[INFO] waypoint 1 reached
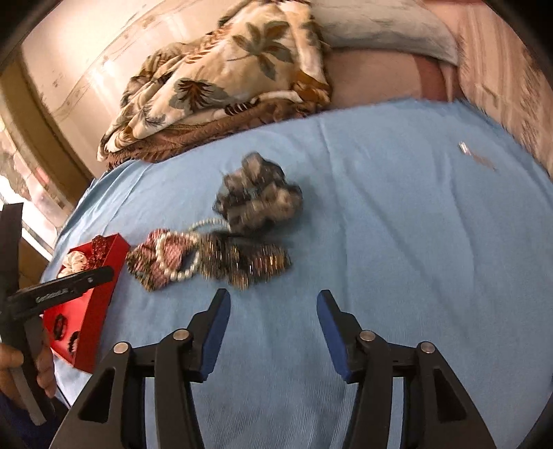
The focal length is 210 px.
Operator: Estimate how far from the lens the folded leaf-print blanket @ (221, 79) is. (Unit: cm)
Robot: 35.4 cm
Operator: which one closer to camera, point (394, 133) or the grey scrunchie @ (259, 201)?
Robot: the grey scrunchie @ (259, 201)
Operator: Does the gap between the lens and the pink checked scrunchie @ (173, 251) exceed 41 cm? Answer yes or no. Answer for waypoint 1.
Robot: no
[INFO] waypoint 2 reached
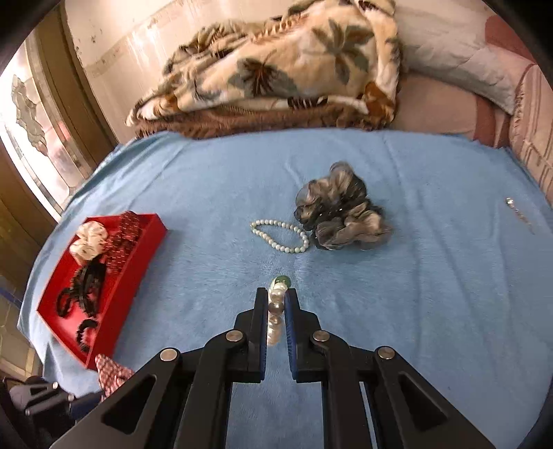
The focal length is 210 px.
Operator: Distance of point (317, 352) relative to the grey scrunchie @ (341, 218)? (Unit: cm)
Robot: 15.3 cm
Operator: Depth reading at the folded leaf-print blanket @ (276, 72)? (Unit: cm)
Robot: 33.4 cm
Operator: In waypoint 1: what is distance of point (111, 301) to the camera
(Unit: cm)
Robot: 24.7 cm
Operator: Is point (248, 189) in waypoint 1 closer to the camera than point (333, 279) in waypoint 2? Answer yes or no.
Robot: no
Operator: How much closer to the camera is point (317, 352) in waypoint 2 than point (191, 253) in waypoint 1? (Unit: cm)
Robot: 17.6 cm
